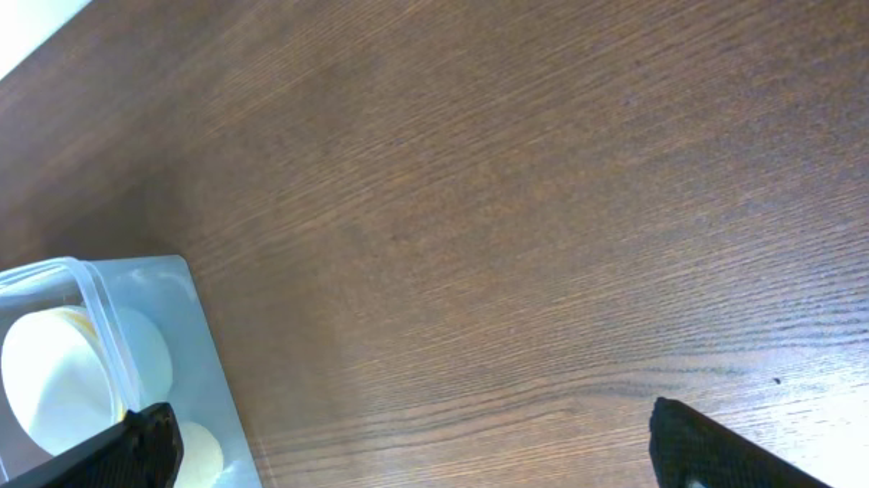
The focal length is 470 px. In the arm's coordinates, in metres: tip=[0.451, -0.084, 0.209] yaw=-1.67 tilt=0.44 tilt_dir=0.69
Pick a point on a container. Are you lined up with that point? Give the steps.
Container: pixel (123, 287)
Spot straight below the gripper: (514, 271)
Offset right in the image: about -0.257 m
Offset up in the image: about -0.015 m
Image right, in the arm's axes = (cos(yaw), sin(yaw)) = (cos(-1.67), sin(-1.67)) = (-0.099, -0.995)
Image up, in the arm's axes = (-sin(yaw), cos(yaw)) = (0.995, -0.099)
Move = offset right * image right + offset up * image up = -0.257 * (-0.099, -0.995) + (-0.015) * (0.995, -0.099) = (0.011, 0.257) m
Target = tip + move = (0.451, -0.084) + (0.011, 0.257) = (0.462, 0.173) m
Distance to move = sqrt(0.011^2 + 0.257^2) = 0.257 m
Lined up (within 0.02 m)? 0.257 >= 0.02, so no
